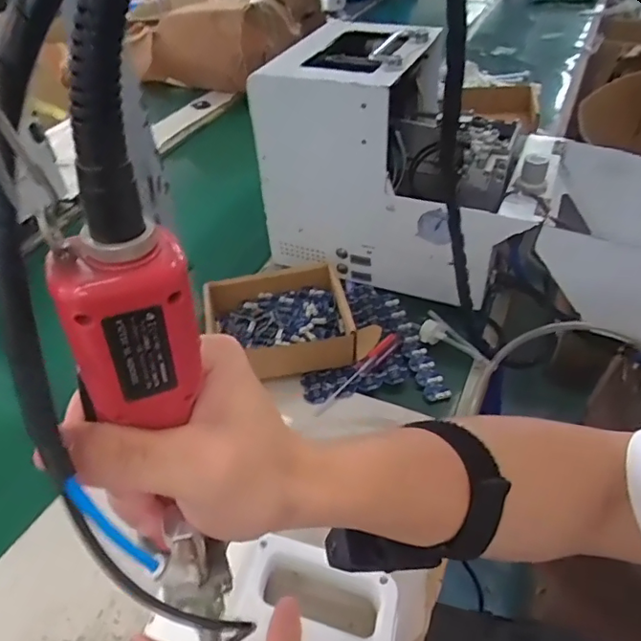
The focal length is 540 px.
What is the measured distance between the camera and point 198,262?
1431 mm

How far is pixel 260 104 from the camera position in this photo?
1.983ft

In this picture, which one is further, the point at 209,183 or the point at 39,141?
the point at 209,183

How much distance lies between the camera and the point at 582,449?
1.072 feet

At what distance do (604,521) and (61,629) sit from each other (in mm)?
417

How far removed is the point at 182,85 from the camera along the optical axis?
1302mm

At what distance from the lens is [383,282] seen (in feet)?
2.345

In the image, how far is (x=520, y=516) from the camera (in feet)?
1.066

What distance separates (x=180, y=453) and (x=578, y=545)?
10.34 inches

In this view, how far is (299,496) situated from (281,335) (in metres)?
0.398

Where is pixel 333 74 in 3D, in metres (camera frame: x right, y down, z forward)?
(0.014, -0.261, 0.567)

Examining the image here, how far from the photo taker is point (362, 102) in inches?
22.33

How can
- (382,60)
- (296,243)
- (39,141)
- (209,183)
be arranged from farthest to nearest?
(209,183) > (39,141) > (296,243) > (382,60)

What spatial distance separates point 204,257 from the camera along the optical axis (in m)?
1.423

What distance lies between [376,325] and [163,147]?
2.873ft

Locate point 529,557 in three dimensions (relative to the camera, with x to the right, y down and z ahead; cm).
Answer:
(12.7, 14.4, 32.5)

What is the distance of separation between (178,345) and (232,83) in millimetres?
1254

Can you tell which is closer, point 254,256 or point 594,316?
point 594,316

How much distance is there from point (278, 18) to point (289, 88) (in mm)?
770

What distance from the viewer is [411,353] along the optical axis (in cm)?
63.4

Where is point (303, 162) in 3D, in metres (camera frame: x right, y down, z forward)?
(-0.020, -0.187, 0.634)

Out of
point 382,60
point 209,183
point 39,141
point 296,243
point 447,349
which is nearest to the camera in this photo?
point 382,60

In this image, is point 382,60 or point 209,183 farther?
point 209,183
